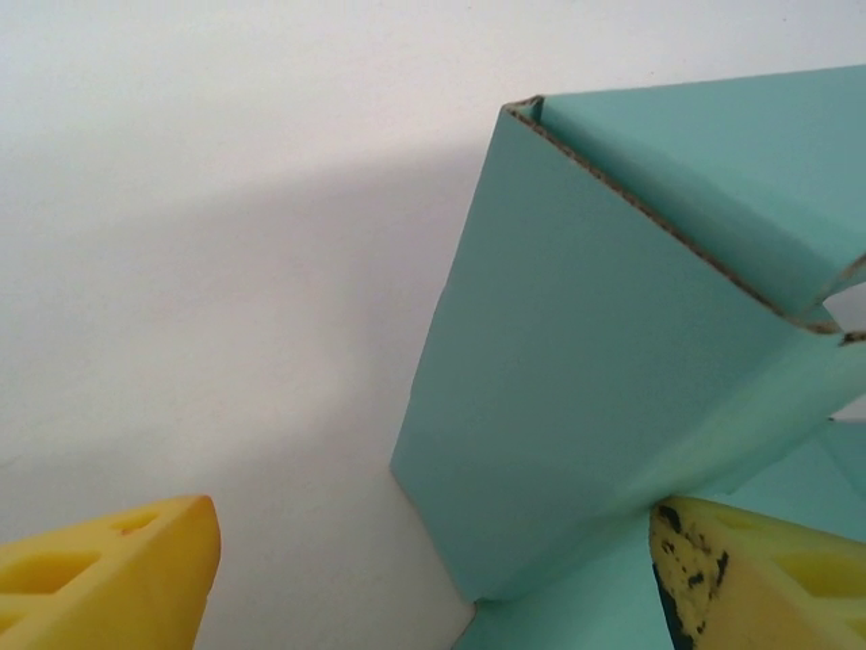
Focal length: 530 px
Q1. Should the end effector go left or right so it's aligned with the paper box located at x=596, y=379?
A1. Right.

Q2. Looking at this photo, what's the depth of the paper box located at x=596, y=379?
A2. 6.6 cm.

